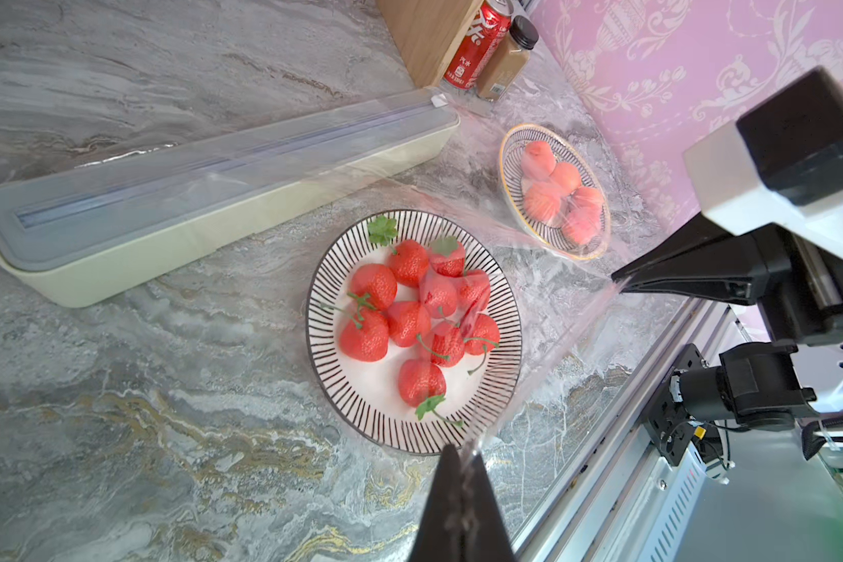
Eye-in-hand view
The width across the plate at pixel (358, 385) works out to 20.1 cm.
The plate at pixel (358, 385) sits 27.2 cm from the camera.
